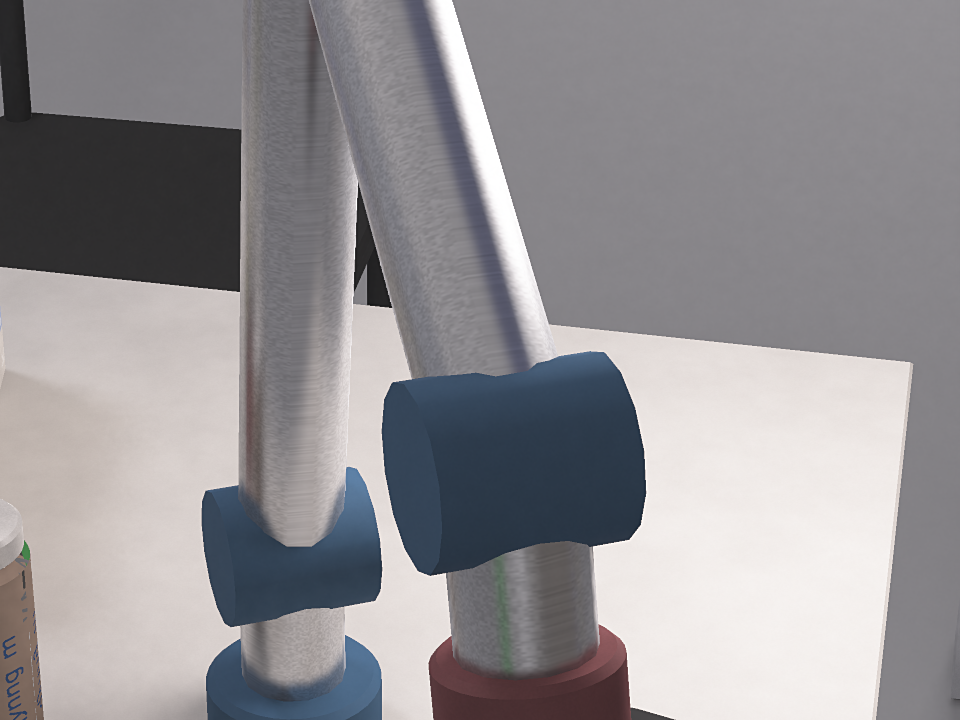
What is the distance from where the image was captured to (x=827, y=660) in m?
1.39

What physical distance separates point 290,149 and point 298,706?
1.029 feet

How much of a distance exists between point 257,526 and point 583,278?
219.3 centimetres

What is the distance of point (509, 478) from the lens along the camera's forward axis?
2.837 ft

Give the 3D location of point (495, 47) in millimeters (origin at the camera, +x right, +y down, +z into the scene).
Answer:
(24, -487, 4093)

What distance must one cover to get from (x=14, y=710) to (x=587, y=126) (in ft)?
8.76

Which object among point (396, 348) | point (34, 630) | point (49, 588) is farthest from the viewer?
point (396, 348)

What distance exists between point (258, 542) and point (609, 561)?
0.29 metres

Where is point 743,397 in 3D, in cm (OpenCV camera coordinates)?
(16.3, 2.3, 162.7)

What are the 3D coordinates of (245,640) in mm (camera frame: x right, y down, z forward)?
(-115, 137, 1287)

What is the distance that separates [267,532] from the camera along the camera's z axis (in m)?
1.24

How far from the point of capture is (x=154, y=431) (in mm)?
1581

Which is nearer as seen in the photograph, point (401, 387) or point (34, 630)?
point (401, 387)

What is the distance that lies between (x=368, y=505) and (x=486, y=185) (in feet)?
1.19

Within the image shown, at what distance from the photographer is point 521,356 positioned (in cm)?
89.1

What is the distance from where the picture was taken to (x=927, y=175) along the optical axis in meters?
3.70

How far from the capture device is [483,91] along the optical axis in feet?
12.93

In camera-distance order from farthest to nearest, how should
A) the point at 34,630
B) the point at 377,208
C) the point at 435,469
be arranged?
the point at 34,630 > the point at 377,208 > the point at 435,469

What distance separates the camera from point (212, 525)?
1265 mm

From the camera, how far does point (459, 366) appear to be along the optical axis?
2.918 ft

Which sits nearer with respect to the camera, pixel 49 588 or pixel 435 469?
pixel 435 469

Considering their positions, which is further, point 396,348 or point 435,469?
point 396,348

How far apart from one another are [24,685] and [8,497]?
28.9 cm
